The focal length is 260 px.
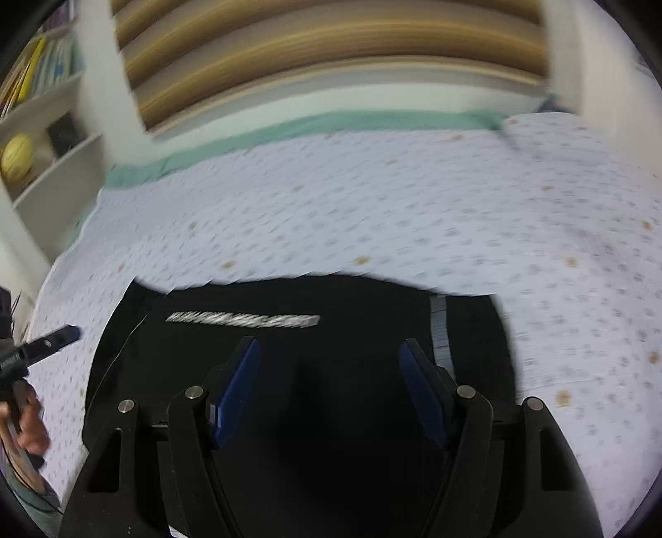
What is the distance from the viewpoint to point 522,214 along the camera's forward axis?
0.331 meters

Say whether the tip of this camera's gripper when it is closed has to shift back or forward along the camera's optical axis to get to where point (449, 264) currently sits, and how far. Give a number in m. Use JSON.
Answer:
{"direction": "forward", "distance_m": 0.185}

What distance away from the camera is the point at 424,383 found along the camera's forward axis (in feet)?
0.288

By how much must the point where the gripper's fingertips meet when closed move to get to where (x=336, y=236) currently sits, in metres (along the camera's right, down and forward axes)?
(0.011, -0.116, 0.263)

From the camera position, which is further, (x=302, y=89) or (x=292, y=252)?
(x=302, y=89)

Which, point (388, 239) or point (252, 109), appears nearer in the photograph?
point (388, 239)

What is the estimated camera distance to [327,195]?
0.465 meters

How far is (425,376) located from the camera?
8.9 cm

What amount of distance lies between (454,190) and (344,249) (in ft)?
0.777

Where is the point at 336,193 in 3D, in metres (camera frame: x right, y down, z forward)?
(0.014, -0.177, 0.463)

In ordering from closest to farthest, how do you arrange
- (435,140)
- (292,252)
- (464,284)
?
(464,284) → (292,252) → (435,140)

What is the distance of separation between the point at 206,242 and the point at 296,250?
200 millimetres

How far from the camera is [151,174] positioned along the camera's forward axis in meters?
0.769

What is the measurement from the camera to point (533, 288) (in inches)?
10.08

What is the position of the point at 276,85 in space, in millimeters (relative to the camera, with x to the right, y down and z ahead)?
(-162, -625, 611)

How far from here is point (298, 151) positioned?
602mm

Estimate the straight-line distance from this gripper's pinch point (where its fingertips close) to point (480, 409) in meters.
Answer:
0.079

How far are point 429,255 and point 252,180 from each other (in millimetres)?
447

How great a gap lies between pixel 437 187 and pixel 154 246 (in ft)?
1.989

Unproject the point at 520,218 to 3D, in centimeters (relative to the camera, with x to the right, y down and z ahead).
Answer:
(30.9, -11.4, 32.7)

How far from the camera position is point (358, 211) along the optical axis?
16.53 inches

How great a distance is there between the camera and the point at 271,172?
56.6 centimetres

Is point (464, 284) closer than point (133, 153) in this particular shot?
Yes

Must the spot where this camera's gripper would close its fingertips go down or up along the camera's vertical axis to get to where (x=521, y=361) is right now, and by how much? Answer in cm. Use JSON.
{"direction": "down", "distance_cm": 4.0}

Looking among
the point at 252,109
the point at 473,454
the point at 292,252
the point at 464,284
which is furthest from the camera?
the point at 252,109

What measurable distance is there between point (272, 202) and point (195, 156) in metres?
0.532

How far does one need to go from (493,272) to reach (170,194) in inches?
31.67
